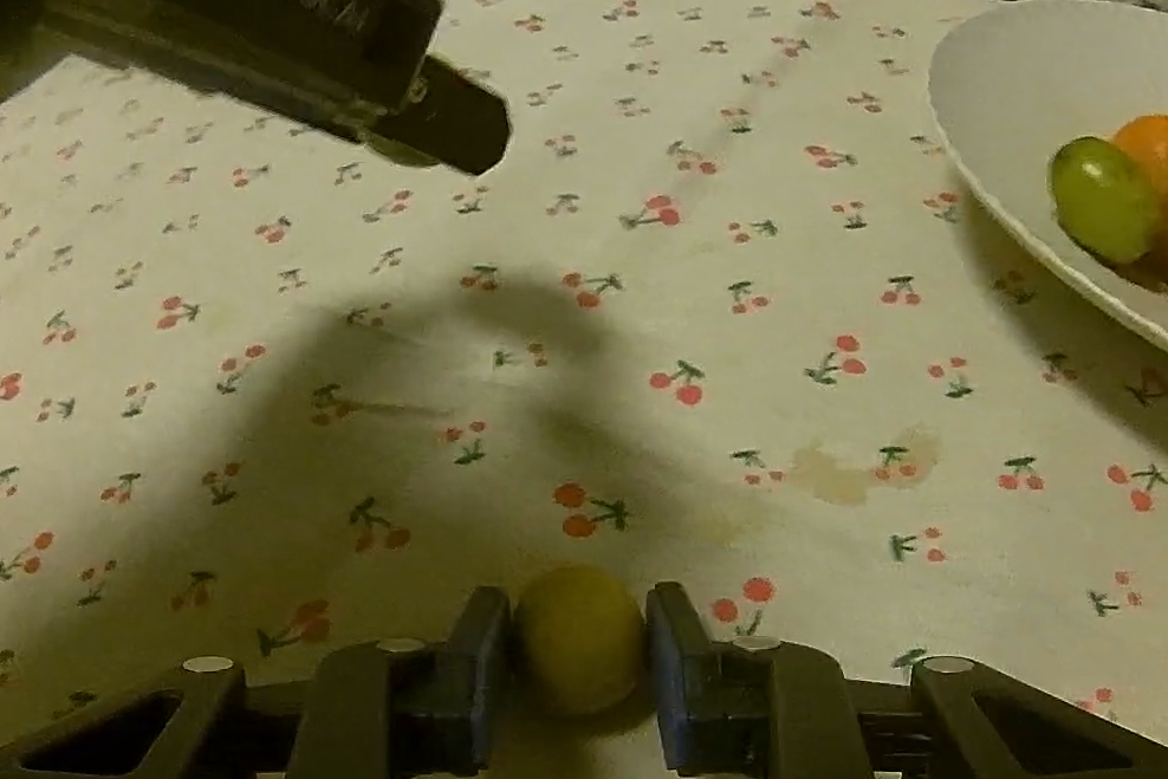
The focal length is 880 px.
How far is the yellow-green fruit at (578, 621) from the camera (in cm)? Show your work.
True size ≈ 2.3 cm
Edge pixels: (578, 566), (578, 715)
Apparent size = 715 − 566 = 149 px
Distance = focal length × true size ÷ apparent size = 880 × 2.3 ÷ 149 = 13.6 cm
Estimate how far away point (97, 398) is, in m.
0.232
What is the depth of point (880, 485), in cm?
18.9
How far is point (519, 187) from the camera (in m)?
0.278
